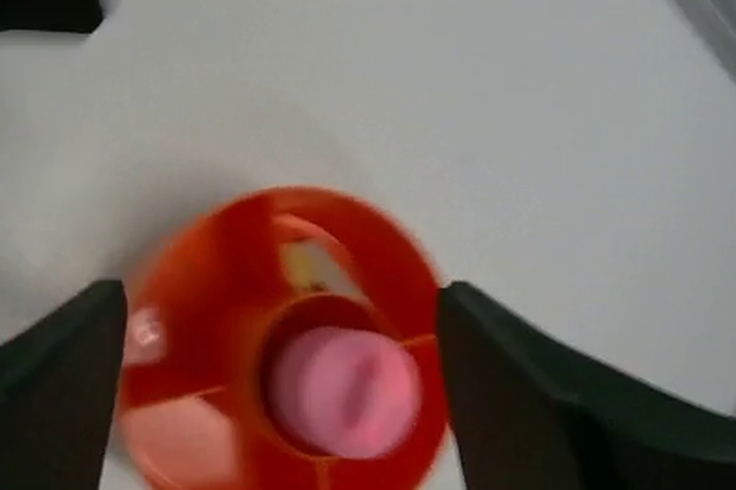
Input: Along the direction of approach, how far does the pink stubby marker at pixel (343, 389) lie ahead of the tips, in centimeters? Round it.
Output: about 3cm
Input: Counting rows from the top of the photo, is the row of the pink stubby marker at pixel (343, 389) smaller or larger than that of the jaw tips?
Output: larger
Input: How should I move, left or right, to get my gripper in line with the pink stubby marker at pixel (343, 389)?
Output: right
